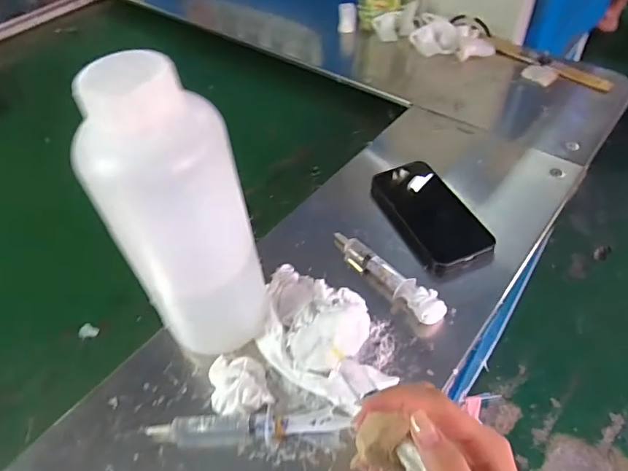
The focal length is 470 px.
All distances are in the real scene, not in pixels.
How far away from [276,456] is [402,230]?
0.840 ft

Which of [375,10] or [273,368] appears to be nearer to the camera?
[273,368]

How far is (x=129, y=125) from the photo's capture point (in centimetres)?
26.0

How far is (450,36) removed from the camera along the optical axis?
2.333 ft

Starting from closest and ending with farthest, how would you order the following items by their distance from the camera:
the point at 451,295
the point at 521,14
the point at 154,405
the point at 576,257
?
the point at 154,405, the point at 451,295, the point at 521,14, the point at 576,257

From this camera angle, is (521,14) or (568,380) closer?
(521,14)

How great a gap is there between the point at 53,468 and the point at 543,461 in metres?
1.018

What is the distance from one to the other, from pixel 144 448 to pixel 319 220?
277mm

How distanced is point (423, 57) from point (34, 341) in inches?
25.23

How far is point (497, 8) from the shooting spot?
72.4 centimetres

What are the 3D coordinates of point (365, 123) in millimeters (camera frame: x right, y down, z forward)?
(76, -167, 696)

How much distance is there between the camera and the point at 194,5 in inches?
44.53

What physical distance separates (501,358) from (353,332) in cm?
92.3

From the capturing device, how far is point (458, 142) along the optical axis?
59.7 cm

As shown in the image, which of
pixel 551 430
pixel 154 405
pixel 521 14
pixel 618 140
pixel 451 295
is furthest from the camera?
pixel 618 140

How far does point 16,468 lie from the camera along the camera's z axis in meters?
0.365

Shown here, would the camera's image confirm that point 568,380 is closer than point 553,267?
Yes

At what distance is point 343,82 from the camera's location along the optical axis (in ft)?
2.311

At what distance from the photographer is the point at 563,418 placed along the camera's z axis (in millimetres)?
1083

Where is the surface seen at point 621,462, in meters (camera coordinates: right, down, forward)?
(0.667, 0.494, 1.012)

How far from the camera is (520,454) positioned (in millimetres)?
1024

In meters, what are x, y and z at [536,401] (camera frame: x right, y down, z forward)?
(0.530, 0.395, 1.109)

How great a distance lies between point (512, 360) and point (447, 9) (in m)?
0.837
